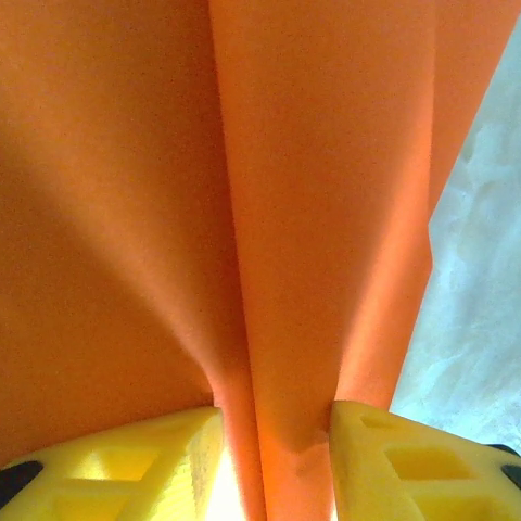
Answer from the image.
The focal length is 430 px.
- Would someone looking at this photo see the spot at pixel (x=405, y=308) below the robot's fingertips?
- no
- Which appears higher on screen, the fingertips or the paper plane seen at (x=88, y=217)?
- the paper plane seen at (x=88, y=217)
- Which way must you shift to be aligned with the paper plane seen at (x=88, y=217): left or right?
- left
